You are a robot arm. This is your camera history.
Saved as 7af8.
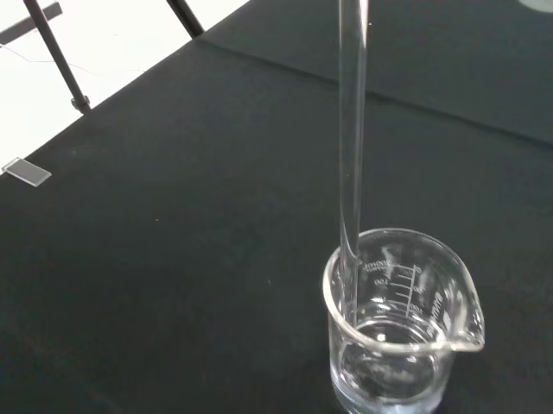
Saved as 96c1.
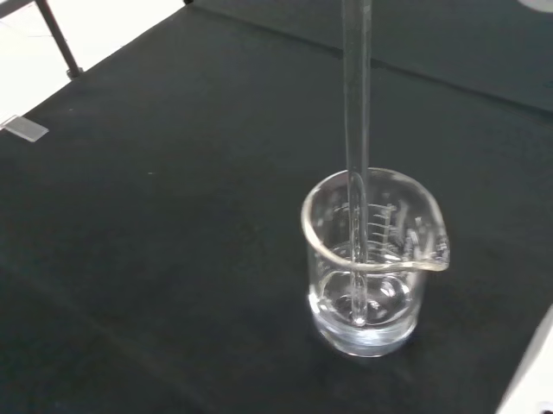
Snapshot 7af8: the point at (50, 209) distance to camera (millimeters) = 430
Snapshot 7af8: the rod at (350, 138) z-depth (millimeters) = 456
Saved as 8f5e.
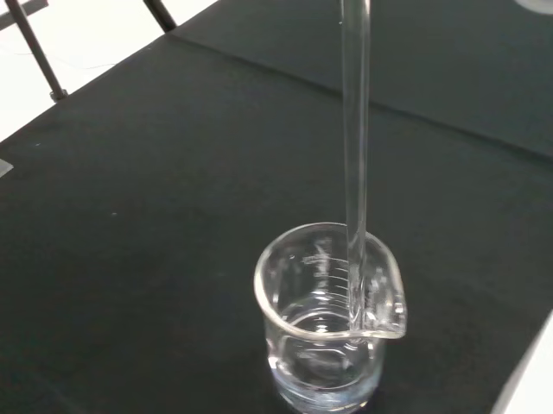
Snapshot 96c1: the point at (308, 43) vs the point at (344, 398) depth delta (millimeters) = 243
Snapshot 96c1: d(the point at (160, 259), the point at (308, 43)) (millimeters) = 288
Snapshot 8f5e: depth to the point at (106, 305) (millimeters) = 357
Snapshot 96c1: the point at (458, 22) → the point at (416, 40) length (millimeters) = 54
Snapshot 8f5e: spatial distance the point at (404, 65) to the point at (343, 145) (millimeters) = 136
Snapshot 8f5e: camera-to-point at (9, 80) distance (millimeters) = 1894
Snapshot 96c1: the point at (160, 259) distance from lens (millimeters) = 371
